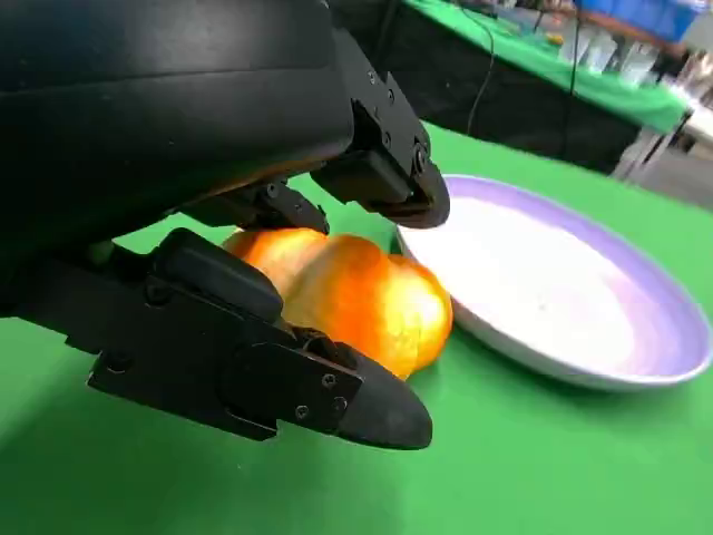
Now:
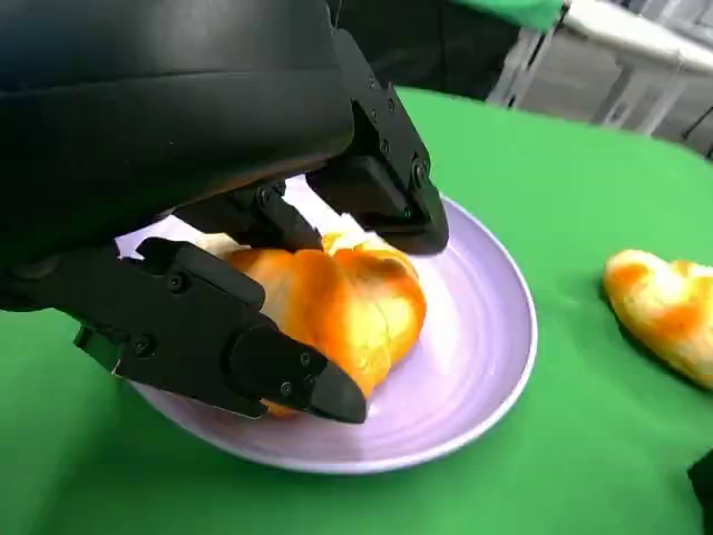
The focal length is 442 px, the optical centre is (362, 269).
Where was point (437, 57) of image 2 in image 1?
[558, 145]
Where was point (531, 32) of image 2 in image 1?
[651, 133]
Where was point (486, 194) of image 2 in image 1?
[636, 246]
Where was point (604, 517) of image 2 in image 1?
out of view
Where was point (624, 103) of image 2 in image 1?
out of view
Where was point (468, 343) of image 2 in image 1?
[647, 336]
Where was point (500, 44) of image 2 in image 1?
[620, 140]
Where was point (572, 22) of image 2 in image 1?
[691, 130]
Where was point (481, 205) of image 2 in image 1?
hidden
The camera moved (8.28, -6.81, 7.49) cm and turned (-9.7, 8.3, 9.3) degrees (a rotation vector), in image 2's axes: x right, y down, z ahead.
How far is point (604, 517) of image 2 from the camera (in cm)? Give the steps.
Same point in image 1: out of view, so can't triangulate
Estimated depth ≈ 17.1 cm
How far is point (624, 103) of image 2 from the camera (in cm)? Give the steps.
Same point in image 1: out of view, so can't triangulate
Estimated depth ≈ 116.0 cm
